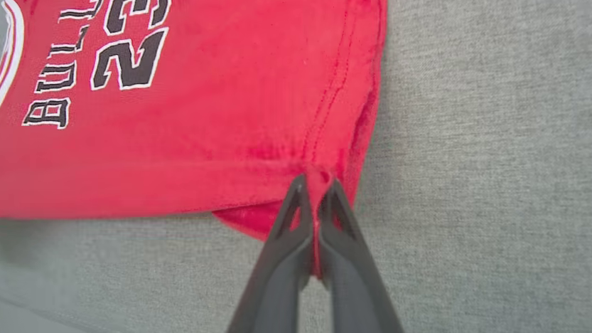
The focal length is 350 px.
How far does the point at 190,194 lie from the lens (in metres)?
0.192

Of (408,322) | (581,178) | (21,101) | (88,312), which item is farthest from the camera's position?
(21,101)

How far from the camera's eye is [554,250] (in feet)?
0.428

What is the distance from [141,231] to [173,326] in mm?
64

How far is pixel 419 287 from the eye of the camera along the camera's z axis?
15.3 cm

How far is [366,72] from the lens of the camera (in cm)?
15.9

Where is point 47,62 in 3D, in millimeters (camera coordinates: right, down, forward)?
(-220, -92, 304)

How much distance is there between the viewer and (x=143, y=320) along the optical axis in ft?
0.777

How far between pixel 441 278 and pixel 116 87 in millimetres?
233

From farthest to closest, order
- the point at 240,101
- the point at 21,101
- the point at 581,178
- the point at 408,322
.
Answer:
the point at 21,101, the point at 240,101, the point at 408,322, the point at 581,178

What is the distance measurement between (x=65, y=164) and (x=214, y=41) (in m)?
0.145

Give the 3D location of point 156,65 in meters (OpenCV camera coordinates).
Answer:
(-0.091, -0.066, 0.226)

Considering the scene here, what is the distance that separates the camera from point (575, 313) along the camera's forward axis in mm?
126

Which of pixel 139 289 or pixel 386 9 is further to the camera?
pixel 139 289

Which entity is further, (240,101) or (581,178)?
(240,101)

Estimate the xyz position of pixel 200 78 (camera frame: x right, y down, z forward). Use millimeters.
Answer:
(-56, -52, 204)

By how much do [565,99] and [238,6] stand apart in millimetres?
169

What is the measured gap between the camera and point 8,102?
1.077 ft

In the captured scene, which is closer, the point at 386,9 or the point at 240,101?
the point at 386,9

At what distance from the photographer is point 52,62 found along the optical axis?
0.981 ft

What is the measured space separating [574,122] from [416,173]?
0.062 metres

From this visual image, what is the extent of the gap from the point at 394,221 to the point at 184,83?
0.471 feet

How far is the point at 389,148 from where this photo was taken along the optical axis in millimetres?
162
